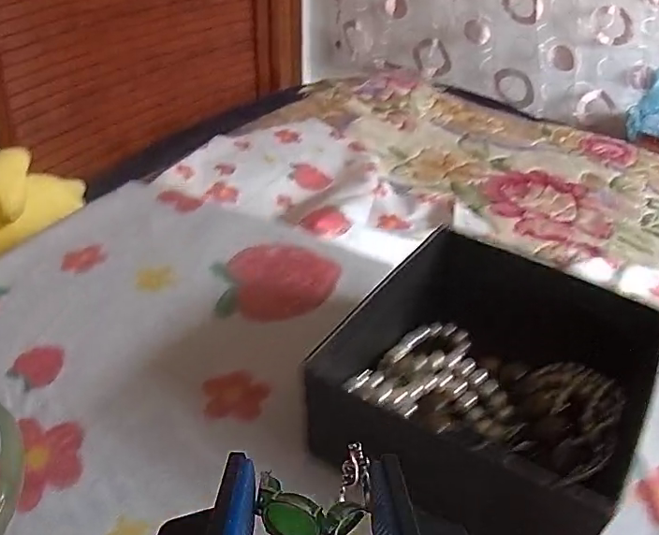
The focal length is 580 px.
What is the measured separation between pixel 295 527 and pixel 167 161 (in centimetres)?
94.5

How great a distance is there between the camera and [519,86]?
1973 millimetres

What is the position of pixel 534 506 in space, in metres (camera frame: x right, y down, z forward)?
(0.072, 0.081, 0.179)

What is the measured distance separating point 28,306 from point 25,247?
0.079 meters

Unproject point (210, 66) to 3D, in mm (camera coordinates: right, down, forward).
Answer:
(-258, -446, 1201)

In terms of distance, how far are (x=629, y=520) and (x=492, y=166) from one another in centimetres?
102.8

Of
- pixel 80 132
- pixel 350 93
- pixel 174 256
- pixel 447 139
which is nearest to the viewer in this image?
pixel 174 256

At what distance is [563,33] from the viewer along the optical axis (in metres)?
1.779

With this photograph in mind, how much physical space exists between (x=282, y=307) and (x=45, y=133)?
768 millimetres

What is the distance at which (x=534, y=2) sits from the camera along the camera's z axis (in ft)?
5.826

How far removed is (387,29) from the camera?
2128 mm

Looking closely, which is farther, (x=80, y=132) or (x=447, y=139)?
(x=447, y=139)

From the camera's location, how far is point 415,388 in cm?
24.7

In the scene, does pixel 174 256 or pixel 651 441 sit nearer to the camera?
pixel 651 441

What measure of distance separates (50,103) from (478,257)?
0.856m

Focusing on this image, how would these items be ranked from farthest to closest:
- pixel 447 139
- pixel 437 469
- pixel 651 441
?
pixel 447 139
pixel 651 441
pixel 437 469

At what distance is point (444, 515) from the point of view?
0.697 feet

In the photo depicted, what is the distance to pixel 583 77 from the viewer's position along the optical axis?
5.987 ft

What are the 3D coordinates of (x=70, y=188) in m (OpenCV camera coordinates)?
(-0.344, -0.112, 0.714)

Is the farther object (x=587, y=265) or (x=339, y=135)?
(x=339, y=135)

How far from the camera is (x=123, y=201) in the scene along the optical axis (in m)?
0.449

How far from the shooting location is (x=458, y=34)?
6.542 ft

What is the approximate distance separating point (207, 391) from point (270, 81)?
49.24 inches
